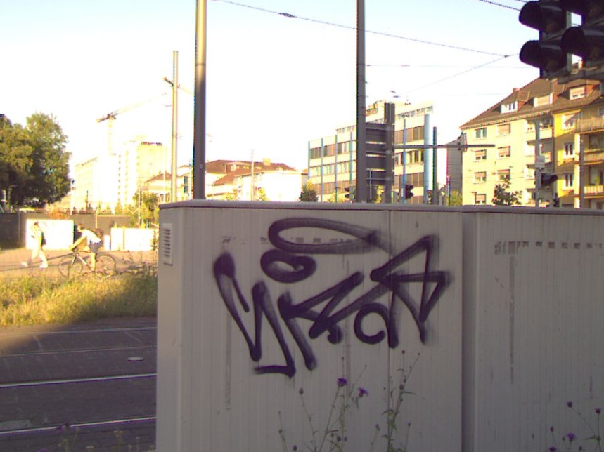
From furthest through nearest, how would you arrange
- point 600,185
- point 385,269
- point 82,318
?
point 600,185, point 82,318, point 385,269

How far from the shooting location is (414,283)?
268cm

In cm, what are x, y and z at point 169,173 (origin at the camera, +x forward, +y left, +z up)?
(3670, 718, 270)

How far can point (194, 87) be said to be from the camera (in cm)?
1345

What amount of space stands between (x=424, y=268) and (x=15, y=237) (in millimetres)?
45228

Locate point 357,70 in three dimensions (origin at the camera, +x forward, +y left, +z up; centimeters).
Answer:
(2930, -231, 631)

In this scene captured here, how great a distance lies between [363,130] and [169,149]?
11032mm

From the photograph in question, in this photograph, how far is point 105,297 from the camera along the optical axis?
38.4ft

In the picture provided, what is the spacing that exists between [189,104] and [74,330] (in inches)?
228

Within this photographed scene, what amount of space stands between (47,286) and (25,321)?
14.6 feet

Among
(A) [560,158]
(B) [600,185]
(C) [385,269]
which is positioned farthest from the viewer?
(A) [560,158]

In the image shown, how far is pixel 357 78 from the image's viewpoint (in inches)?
1151

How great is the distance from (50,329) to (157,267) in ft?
24.8

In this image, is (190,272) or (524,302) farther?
(524,302)

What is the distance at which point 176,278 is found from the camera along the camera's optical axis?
2.30 metres

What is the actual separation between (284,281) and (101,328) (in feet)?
24.6

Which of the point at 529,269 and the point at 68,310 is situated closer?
the point at 529,269

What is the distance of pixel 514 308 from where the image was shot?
113 inches

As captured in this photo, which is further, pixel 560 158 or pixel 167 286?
pixel 560 158

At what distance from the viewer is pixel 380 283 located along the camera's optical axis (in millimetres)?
2596

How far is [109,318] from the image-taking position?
33.9 ft

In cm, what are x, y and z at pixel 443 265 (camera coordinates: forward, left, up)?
(271, -54, -15)

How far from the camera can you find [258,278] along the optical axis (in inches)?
93.9
